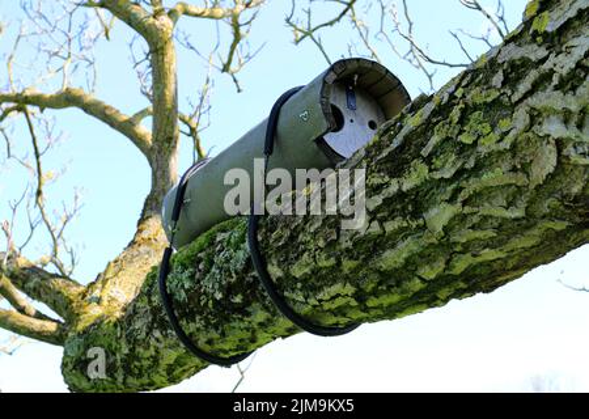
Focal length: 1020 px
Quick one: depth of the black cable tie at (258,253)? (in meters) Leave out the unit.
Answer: 2.04
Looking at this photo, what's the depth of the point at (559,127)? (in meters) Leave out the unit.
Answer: 1.56
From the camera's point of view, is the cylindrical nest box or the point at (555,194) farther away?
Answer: cylindrical nest box
